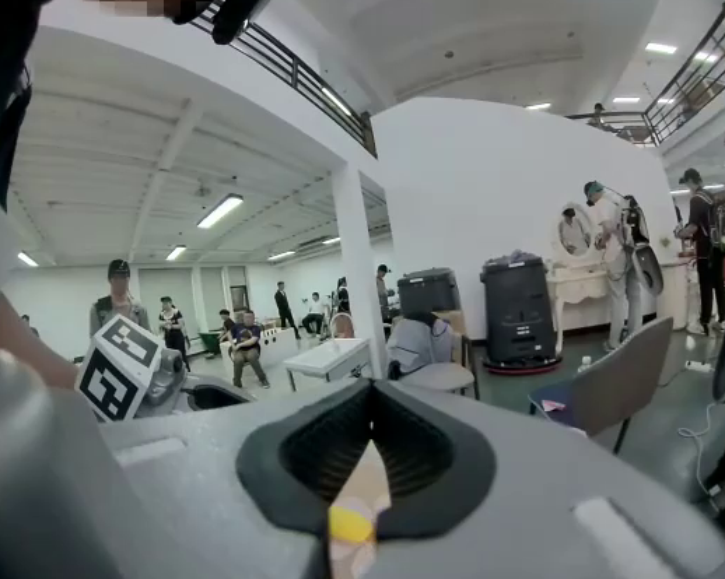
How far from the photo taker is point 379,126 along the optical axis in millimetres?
2694

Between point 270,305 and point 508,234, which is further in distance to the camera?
point 270,305

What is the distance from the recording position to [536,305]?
1.443 m

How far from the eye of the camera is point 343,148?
6.336ft

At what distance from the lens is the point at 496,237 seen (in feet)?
7.083

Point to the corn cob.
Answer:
(349, 526)

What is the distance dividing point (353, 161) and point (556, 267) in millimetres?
2555

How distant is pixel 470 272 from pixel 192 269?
244.48 inches

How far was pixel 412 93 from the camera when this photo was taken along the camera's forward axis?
4227 mm

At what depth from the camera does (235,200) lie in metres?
2.178

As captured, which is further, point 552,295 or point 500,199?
point 500,199

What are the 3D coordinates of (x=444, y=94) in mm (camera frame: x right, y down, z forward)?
(2195, -5305, 4175)

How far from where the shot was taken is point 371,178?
2.430 metres

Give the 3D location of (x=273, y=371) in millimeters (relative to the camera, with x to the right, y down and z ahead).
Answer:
(-1619, 1501, 3608)

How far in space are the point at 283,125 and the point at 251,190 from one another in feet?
5.291

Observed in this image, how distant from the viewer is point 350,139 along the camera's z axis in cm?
206.3

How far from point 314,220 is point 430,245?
267.7 centimetres

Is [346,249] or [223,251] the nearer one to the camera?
[346,249]
